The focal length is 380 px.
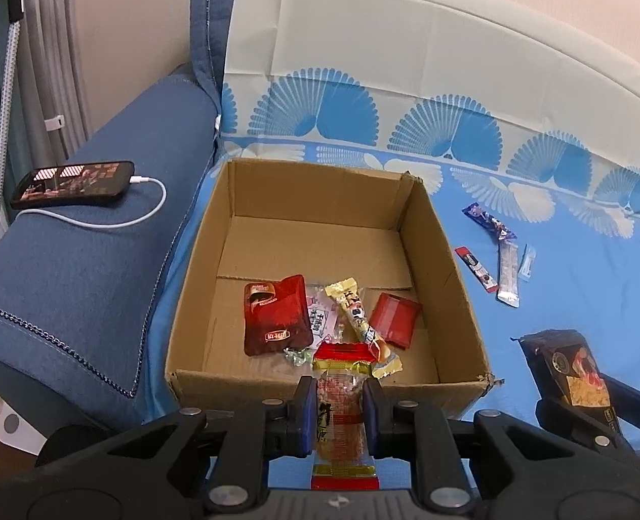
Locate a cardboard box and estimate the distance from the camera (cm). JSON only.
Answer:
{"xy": [458, 306], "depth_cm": 37.8}

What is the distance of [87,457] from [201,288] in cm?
34.6

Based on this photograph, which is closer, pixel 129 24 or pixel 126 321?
pixel 126 321

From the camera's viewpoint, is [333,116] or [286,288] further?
[333,116]

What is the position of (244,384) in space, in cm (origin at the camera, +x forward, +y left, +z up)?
(27.6, 5.9, -9.5)

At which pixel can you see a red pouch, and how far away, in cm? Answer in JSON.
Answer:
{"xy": [277, 322], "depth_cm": 42.3}

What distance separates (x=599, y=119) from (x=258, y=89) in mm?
826

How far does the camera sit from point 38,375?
0.237 m

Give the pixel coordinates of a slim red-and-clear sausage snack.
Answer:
(340, 412)

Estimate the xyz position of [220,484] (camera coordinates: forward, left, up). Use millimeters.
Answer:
(59, 19, -41)

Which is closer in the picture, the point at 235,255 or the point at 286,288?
the point at 286,288

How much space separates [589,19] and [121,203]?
116.0cm

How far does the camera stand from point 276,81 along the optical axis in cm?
70.3

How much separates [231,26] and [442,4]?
0.425 meters

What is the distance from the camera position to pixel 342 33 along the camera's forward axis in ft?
2.161

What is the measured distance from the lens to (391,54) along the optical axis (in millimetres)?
682

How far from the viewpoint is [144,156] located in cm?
47.5

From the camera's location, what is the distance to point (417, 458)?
6.9cm

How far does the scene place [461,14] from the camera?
24.55 inches

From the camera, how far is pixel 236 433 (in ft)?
0.262
